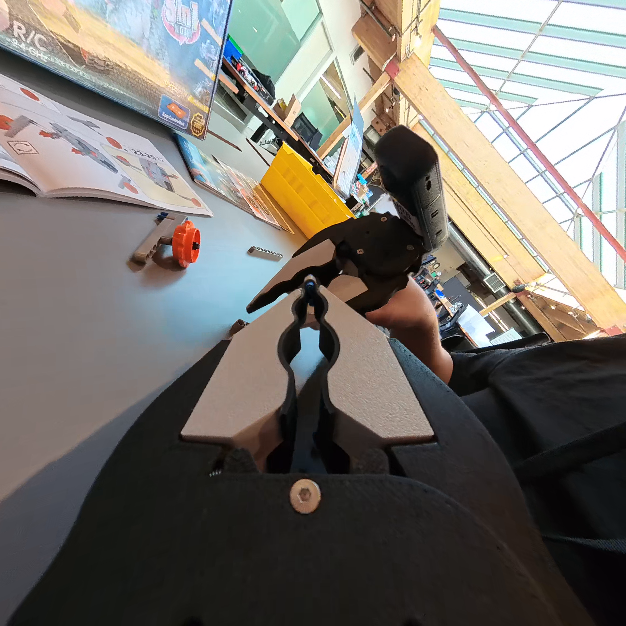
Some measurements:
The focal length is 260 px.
In this photo, of the grey table near [84, 321] and the toy box near [118, 50], the one closer to the camera is the grey table.
In camera coordinates, the yellow bin near [301, 193] has a depth of 60.4 centimetres.
Of the open instruction booklet near [84, 152] and the spot at [55, 87], the one farther from the camera is the spot at [55, 87].
